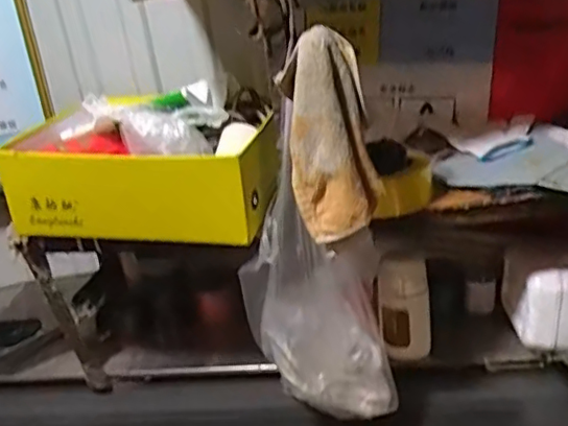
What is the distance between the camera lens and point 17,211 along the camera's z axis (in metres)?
0.888

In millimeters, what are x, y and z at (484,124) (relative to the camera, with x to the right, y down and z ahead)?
(324, -142, 1022)

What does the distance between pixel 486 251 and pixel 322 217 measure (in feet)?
1.519

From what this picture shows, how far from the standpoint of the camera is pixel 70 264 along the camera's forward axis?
44.61 inches

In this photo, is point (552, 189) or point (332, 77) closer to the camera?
point (332, 77)

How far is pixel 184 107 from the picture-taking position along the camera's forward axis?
89.6cm

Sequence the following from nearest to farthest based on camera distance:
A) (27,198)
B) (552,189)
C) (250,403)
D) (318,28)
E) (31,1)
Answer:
(318,28), (552,189), (27,198), (250,403), (31,1)

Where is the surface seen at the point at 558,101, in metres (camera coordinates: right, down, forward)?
(0.432, -0.175, 0.997)

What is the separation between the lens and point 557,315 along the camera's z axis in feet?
2.955

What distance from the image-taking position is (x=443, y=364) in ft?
3.115

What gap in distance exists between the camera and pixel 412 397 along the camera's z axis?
2.947ft

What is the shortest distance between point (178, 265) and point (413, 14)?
22.74 inches

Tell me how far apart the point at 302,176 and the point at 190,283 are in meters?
0.521

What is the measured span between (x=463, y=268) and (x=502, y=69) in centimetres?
32.9

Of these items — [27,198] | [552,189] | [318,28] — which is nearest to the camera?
[318,28]

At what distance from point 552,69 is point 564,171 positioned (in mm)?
295

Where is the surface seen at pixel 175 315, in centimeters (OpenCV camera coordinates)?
(-19.9, 19.0, 117.3)

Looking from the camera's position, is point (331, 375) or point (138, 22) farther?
point (138, 22)

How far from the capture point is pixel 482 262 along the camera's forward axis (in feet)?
3.499

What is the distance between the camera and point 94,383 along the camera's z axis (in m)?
1.004

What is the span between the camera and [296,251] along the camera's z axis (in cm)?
76.5

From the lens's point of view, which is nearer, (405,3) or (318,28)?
(318,28)

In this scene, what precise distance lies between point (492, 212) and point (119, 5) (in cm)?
69.3
